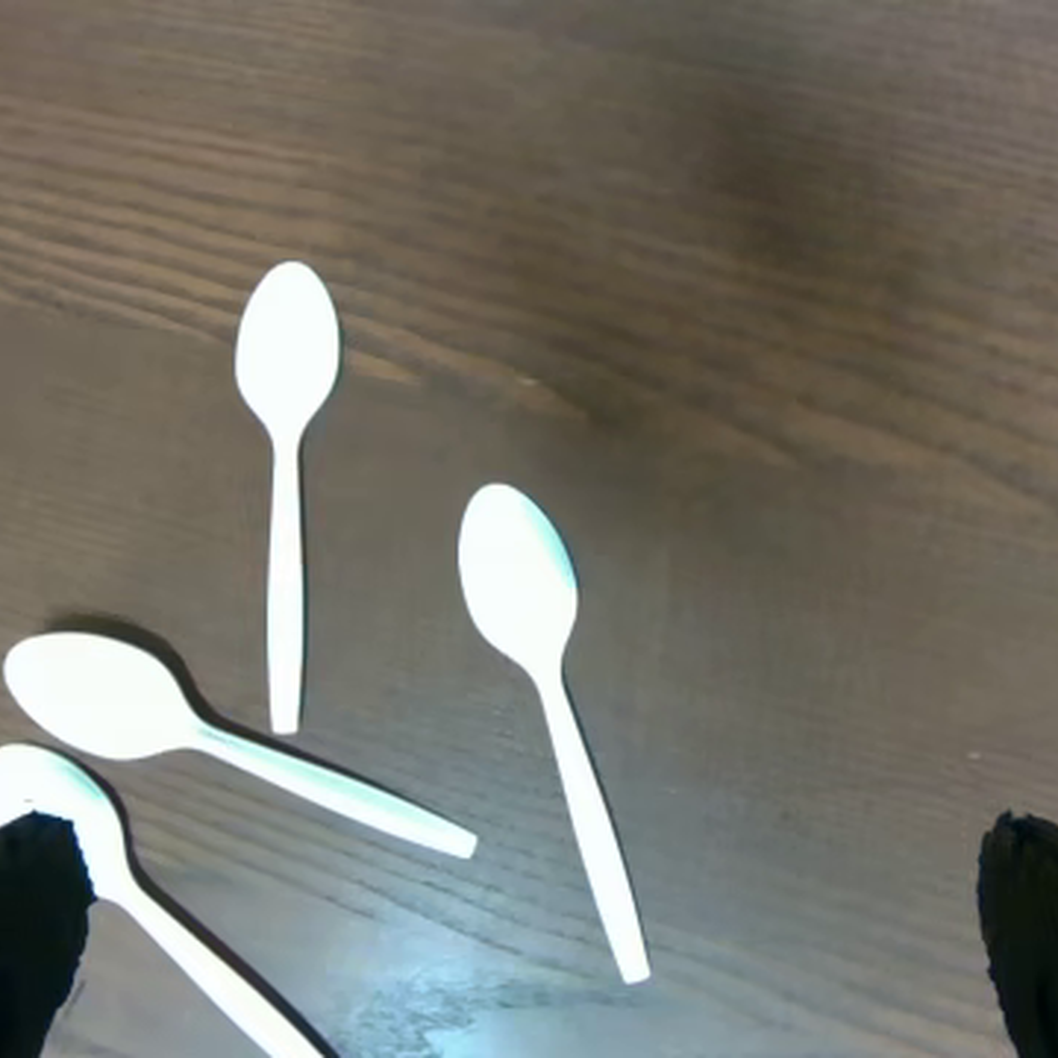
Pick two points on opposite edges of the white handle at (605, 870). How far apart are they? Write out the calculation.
Real size ≈ 10.1 cm
Opposite edges: (548, 679), (639, 980)
Size in pixels = √((639 - 548)² + (980 - 679)²) = 314 px
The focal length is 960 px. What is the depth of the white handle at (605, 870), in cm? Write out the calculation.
Distance from the camera = focal length × real size / size in pixels = 960 × 10.1 / 314 = 30.9 cm
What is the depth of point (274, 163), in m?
0.357
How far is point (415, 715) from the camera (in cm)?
32.4
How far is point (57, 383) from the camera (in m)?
0.350
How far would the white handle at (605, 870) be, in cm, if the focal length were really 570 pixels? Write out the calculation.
Distance from the camera = focal length × real size / size in pixels = 570 × 10.1 / 314 = 18.3 cm
